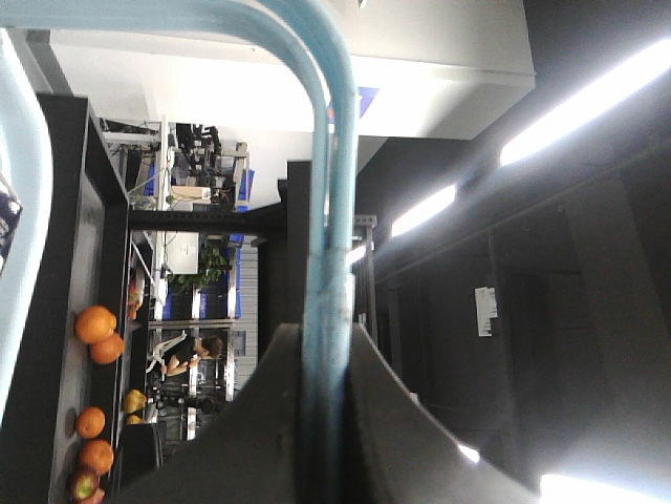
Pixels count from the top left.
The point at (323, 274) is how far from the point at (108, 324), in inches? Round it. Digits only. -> 56
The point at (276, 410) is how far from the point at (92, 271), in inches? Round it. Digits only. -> 62
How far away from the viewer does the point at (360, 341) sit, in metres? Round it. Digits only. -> 0.09
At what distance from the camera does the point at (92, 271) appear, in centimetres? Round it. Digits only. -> 151
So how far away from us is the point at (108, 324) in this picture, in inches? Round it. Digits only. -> 54
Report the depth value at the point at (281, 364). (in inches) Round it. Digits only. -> 4
